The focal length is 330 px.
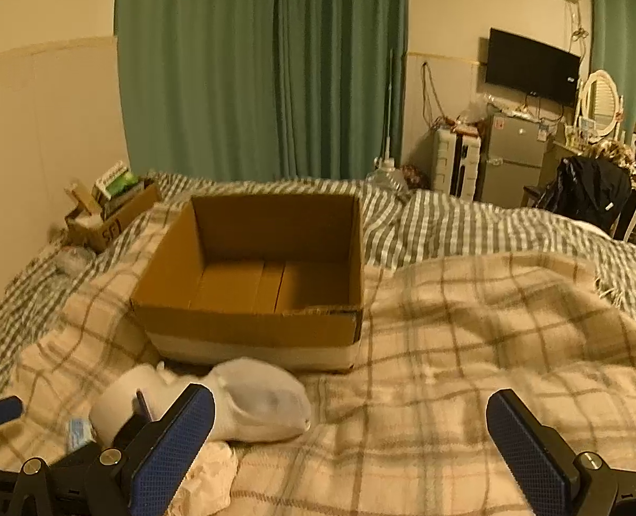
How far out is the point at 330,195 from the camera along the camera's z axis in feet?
1.297

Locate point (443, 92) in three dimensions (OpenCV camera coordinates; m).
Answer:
(0.838, -1.195, 1.976)

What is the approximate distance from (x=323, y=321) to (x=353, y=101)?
227.2cm

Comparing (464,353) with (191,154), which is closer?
(464,353)

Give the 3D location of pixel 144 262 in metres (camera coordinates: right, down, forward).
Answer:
(-0.242, 0.001, 0.412)

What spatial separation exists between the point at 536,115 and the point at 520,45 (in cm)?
53.8

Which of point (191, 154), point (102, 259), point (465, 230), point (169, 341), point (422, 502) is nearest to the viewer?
point (422, 502)

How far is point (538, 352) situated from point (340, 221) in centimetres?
27.9

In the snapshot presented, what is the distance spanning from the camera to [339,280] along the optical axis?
1.406 ft

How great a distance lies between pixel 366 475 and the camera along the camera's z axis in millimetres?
169

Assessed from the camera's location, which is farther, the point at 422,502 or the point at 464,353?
the point at 464,353

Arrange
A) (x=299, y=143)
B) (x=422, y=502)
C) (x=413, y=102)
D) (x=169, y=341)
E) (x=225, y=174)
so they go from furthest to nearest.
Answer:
1. (x=299, y=143)
2. (x=413, y=102)
3. (x=225, y=174)
4. (x=169, y=341)
5. (x=422, y=502)

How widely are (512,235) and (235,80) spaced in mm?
1688

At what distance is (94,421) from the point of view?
0.189m

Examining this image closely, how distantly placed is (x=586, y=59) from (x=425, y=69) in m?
1.296

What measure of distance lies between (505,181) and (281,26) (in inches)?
74.02

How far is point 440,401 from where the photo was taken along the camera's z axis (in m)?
0.223

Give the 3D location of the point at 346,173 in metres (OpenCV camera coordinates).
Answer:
(0.211, -0.652, 2.472)

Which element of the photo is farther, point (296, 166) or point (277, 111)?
point (296, 166)

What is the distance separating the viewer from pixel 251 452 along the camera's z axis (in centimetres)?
20.6

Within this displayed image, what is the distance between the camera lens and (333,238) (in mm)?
434

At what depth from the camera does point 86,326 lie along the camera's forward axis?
31.3 cm

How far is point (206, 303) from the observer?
0.401m
